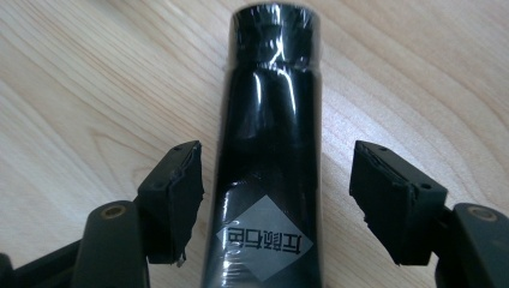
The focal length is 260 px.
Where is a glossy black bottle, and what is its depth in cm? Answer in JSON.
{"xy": [264, 233], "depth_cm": 8.5}
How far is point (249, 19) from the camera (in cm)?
9.2
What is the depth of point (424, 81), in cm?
12.9
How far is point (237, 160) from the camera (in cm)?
8.9
